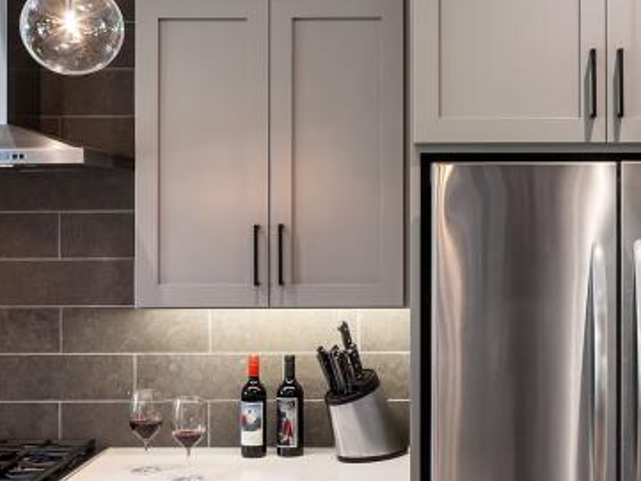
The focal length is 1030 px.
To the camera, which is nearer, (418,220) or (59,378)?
(418,220)

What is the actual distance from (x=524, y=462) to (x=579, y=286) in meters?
0.42

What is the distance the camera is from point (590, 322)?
2.30 m

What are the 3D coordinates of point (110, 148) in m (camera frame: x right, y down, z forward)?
(-0.61, -0.27, 3.09)

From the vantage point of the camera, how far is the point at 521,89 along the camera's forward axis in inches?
94.2

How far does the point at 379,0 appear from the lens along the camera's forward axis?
271 cm

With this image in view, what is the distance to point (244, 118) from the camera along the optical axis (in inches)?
108

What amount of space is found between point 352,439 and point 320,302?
0.41m

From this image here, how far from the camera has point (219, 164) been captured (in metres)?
2.76

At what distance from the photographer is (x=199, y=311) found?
3098mm

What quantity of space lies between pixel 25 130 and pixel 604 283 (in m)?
1.57

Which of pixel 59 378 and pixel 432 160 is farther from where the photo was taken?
pixel 59 378

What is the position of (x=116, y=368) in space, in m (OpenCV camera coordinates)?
(-0.60, 0.38, 3.13)

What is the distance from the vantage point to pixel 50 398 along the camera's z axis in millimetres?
3136

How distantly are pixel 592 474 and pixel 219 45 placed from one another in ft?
4.71

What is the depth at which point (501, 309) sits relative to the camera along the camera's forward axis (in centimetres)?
234

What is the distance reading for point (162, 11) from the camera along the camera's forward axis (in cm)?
275

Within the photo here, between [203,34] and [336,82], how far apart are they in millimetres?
375

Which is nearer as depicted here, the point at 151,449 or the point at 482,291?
the point at 482,291

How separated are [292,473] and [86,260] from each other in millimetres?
903

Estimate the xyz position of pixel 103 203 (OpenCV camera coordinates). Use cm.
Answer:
(-64, -11, 311)
